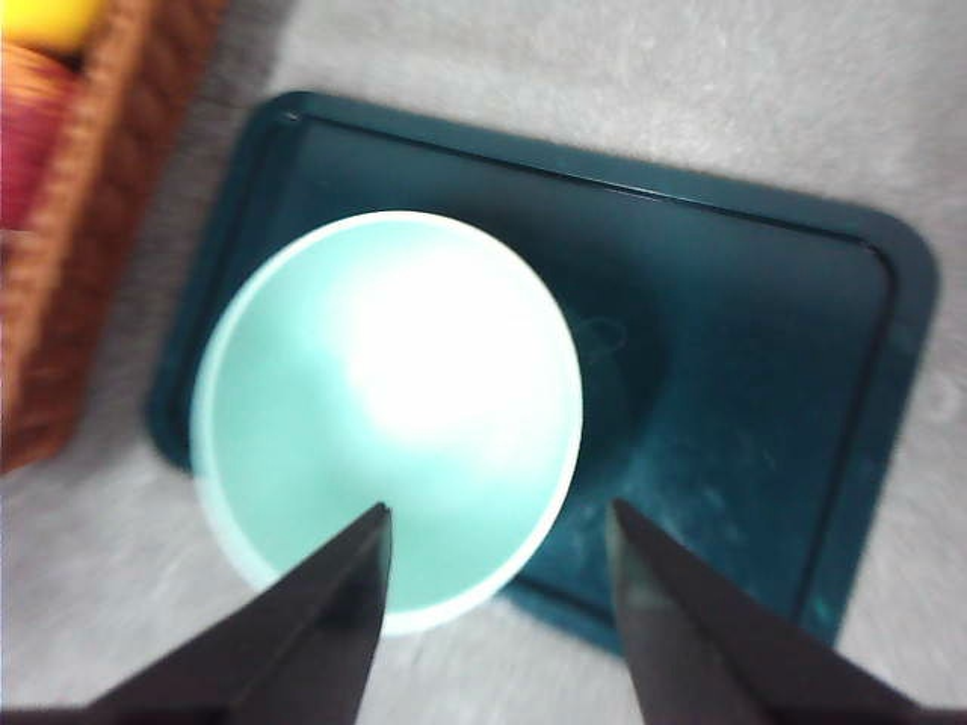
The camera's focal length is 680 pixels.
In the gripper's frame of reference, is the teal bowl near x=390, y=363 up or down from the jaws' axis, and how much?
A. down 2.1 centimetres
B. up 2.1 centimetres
A
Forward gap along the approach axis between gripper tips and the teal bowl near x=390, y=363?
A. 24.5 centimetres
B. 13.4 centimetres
B
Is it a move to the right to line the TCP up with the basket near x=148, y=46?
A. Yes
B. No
B
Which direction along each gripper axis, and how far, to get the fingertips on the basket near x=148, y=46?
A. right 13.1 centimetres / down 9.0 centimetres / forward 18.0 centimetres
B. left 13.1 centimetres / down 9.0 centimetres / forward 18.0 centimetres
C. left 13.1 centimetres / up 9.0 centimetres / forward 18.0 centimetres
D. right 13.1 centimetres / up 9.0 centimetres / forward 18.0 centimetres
C
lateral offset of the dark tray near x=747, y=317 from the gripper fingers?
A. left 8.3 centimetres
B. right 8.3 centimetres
B
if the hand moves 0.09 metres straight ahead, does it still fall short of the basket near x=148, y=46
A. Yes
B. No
A
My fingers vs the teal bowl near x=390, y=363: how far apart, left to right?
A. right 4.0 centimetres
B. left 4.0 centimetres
B
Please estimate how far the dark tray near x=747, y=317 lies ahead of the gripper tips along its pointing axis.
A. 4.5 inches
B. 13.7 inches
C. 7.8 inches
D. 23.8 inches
A
